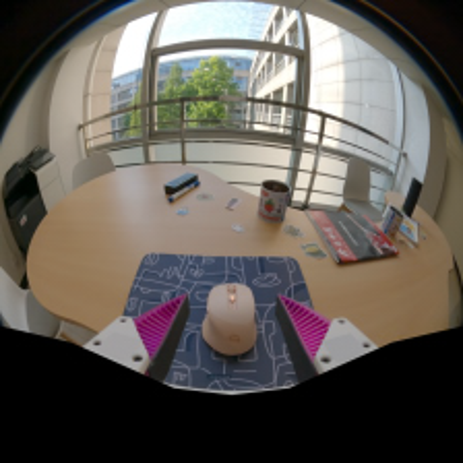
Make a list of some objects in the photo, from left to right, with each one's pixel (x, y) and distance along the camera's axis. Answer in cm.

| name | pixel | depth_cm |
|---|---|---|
| white chair | [100, 164] | 96.8 |
| dark blue mouse pad | [160, 278] | 28.6 |
| small card box | [180, 182] | 53.1 |
| pink computer mouse | [228, 325] | 19.4 |
| small sticker | [232, 203] | 50.2 |
| strawberry print mug | [275, 197] | 40.0 |
| small sticker | [292, 230] | 41.8 |
| small sticker | [311, 249] | 36.8 |
| red and black magazine | [348, 236] | 40.3 |
| white chair | [356, 189] | 125.6 |

